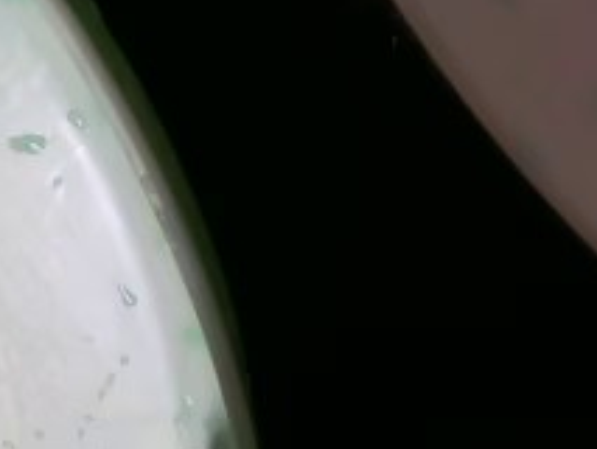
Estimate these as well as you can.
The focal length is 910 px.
lens-to-spot at <60, 192> distance ... 8.5 cm
the spot at <152, 225> distance to camera ... 8.4 cm
the spot at <15, 248> camera range ... 8.8 cm
spatial distance the spot at <60, 192> to the spot at <186, 284> ... 1.5 cm
distance from the spot at <91, 296> to the spot at <15, 248> ... 0.9 cm
